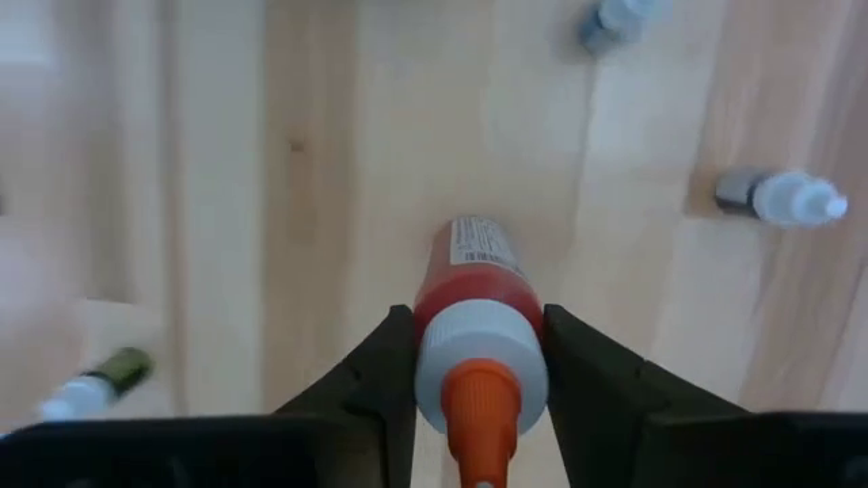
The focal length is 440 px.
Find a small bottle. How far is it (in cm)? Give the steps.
Pixel: (791, 198)
Opposite edges: (779, 225), (782, 172)
Apparent size = sqrt((782 - 779)**2 + (225 - 172)**2) = 53 px
Real size ~ 1.8 cm
Depth = focal length * real size / apparent size = 440 * 1.8 / 53 = 14.9 cm
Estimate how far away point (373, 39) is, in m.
0.17
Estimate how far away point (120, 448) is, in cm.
3.6
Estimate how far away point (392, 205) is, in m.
0.19
